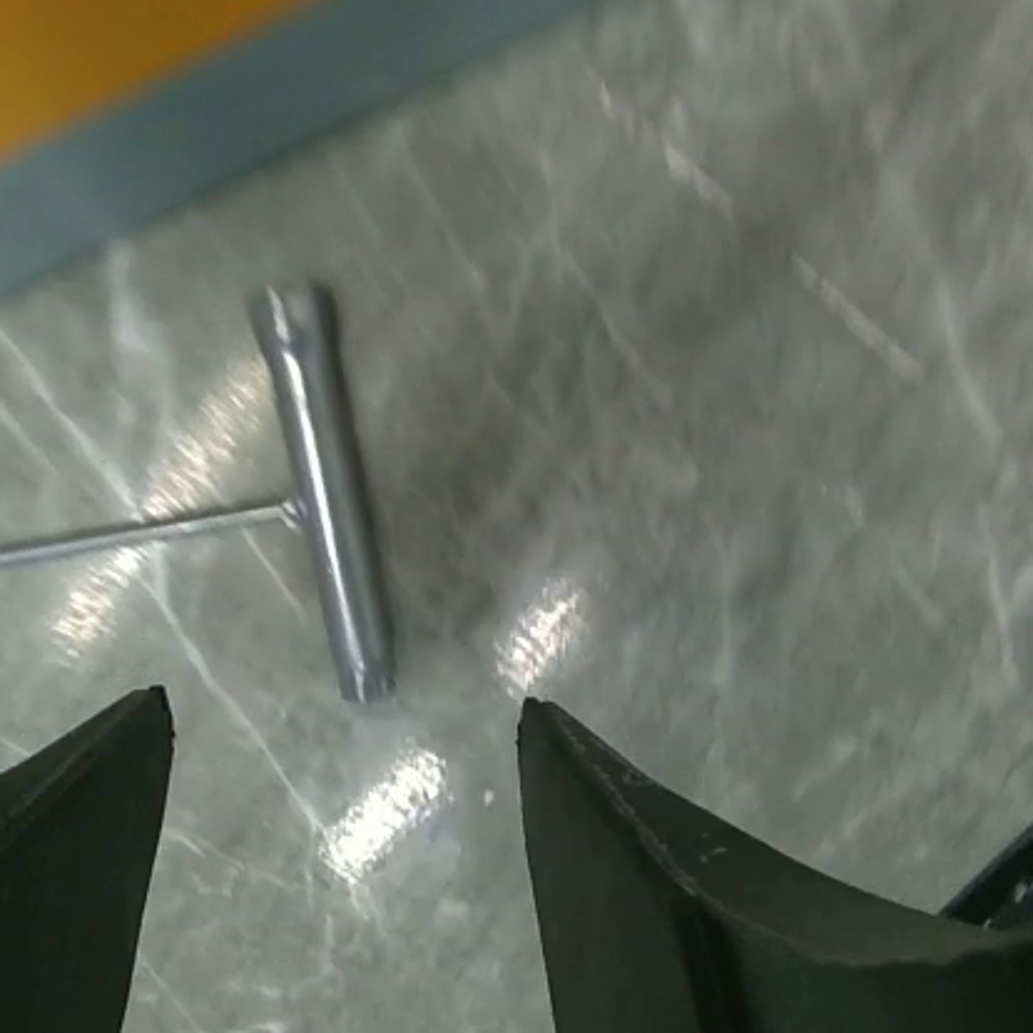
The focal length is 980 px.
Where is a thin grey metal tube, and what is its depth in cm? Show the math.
Position in the image: (294, 317)
Endpoints: (285, 286), (384, 692)
Apparent size = √((384 − 285)² + (692 − 286)²) = 418 px
Real size ≈ 10.3 cm
Depth = focal length × real size / apparent size = 980 × 10.3 / 418 = 24.1 cm
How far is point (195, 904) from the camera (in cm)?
27.2
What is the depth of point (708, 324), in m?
0.234
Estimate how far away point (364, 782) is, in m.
0.262
